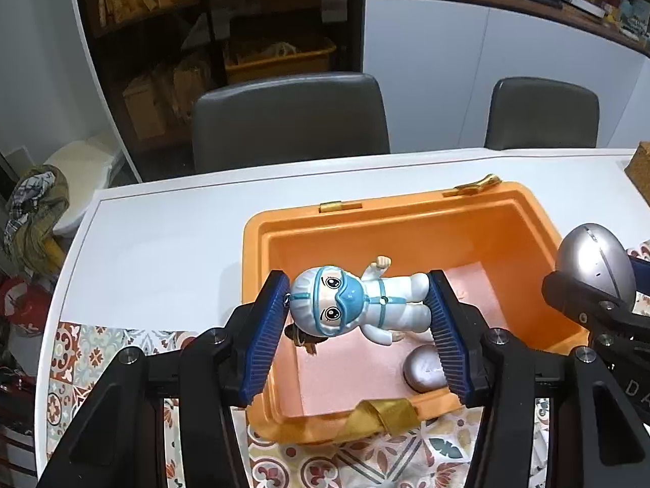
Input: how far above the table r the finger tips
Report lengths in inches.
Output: 9.5
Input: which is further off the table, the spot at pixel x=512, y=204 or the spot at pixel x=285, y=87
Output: spot at pixel x=512, y=204
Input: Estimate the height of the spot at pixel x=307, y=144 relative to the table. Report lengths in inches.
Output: 0.0
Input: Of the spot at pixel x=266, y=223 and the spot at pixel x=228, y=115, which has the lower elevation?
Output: spot at pixel x=228, y=115
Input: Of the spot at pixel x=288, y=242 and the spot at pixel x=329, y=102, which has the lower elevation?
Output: spot at pixel x=329, y=102
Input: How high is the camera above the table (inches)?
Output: 14.2
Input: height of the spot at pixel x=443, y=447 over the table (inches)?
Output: 0.0
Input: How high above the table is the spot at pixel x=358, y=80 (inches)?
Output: 4.1
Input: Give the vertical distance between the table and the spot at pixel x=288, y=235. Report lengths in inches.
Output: 5.2
